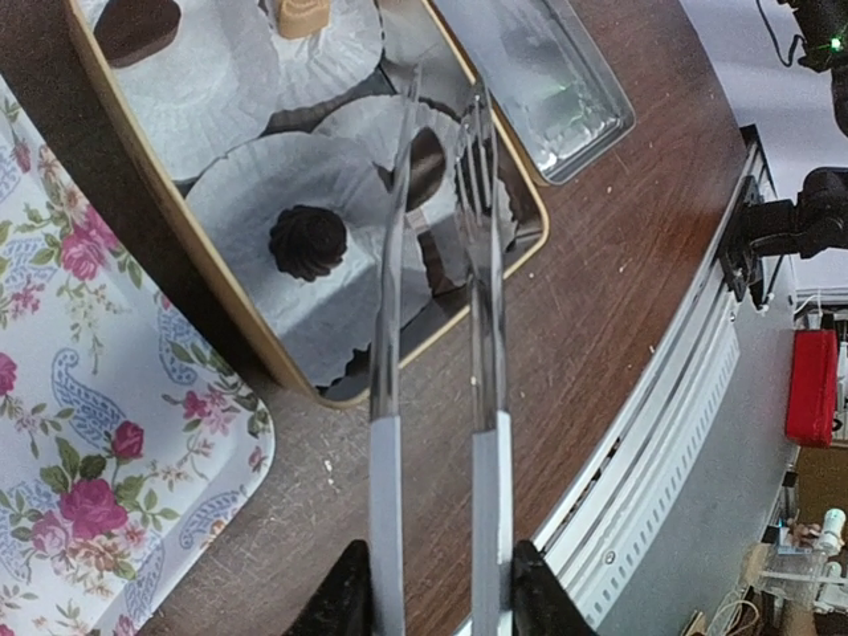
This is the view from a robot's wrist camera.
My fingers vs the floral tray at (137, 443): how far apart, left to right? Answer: 10.6 centimeters left.
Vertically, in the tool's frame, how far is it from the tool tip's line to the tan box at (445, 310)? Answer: 2.7 centimeters up.
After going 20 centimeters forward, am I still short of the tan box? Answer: No.
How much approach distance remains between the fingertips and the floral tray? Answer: 3.7 centimeters.
